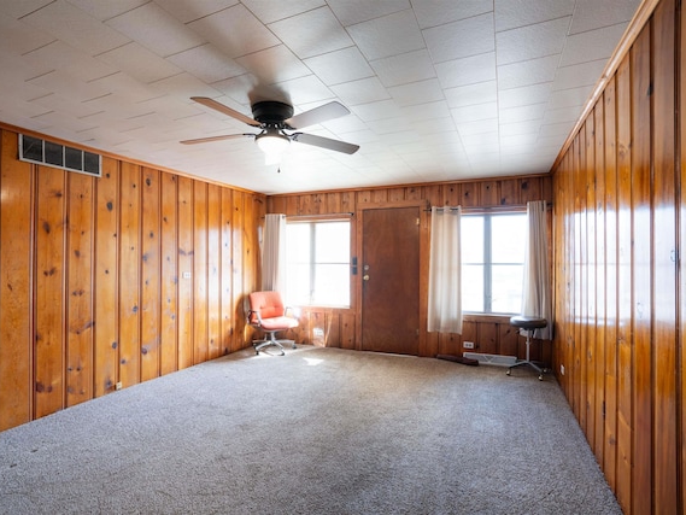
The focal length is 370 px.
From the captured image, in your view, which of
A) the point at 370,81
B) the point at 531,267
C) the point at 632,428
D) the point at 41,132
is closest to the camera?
the point at 632,428

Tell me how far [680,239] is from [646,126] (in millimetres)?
612

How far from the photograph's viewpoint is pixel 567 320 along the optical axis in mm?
3523

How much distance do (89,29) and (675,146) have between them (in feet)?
8.41

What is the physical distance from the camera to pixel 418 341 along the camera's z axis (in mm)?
5225

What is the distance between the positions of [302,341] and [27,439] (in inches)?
143

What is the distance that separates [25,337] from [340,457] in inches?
111

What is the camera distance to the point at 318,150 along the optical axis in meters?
3.63

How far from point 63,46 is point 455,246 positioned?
14.4ft

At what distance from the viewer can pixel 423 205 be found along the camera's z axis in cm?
521

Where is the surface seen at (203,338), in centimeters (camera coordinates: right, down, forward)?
(-190, 110, 497)

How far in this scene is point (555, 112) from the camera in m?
2.73

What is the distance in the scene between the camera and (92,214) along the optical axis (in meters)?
3.62

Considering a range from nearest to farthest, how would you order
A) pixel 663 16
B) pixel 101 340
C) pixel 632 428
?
pixel 663 16 → pixel 632 428 → pixel 101 340

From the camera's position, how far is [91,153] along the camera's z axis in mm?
3585

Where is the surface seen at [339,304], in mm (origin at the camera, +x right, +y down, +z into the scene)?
(-60, 751, 5851)

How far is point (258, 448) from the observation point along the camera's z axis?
8.58 feet

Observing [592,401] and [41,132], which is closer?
[592,401]

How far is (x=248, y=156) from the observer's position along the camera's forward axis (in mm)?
3844

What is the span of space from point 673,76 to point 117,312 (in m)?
4.57

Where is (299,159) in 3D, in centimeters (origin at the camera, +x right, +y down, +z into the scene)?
(-48, -107, 400)

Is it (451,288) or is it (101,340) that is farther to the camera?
(451,288)

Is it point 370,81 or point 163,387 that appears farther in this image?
point 163,387
